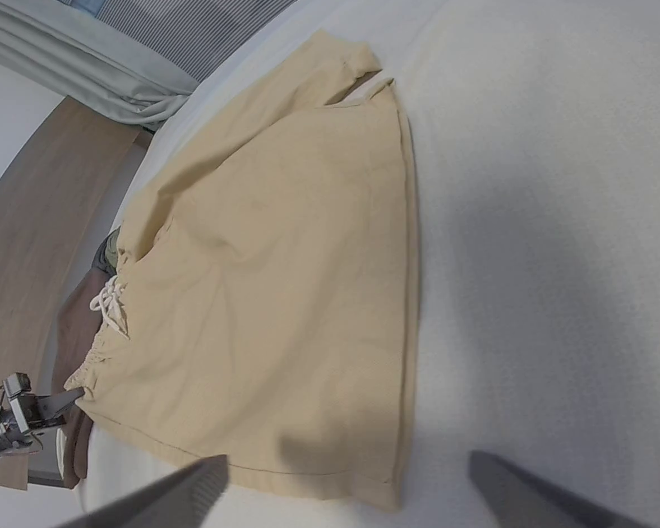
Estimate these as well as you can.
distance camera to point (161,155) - 76.7 cm
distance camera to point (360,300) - 12.6 cm
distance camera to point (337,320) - 12.9 cm
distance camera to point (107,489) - 24.4 cm
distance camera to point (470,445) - 7.4 cm
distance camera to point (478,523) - 6.0 cm
